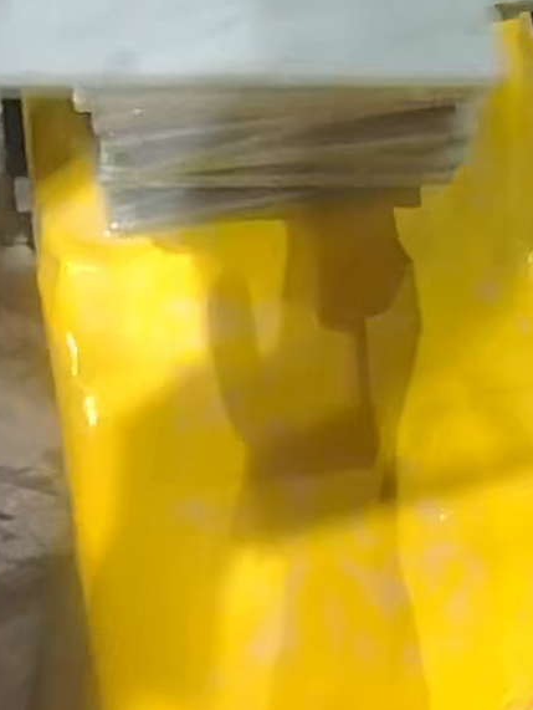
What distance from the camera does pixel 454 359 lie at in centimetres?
50.7

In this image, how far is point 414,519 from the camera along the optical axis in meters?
0.479

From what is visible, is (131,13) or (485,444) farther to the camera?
(485,444)

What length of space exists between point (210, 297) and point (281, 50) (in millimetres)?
230

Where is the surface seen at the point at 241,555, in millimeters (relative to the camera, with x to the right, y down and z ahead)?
(-14, 102, 470)

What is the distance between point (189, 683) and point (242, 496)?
9.4 cm

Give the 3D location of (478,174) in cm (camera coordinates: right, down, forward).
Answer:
(12.2, -10.6, 54.0)

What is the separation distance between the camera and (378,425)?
1.620 ft

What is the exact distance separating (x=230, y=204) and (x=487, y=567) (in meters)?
0.239

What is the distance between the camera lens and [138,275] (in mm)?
517

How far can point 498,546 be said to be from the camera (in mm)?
471

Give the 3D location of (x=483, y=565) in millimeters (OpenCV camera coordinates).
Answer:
(106, 103, 468)

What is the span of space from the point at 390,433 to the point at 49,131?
10.96 inches

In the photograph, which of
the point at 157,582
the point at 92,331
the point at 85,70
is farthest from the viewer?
the point at 92,331

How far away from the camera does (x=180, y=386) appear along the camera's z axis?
0.496 m

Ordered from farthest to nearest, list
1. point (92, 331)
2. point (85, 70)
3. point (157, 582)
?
point (92, 331)
point (157, 582)
point (85, 70)

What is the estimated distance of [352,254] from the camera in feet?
1.716

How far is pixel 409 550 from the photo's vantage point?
18.64 inches

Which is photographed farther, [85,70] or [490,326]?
[490,326]

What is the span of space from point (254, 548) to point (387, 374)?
11.8 cm

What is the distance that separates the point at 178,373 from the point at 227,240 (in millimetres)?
85

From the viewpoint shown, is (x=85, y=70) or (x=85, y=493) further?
(x=85, y=493)

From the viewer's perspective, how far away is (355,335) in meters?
0.509
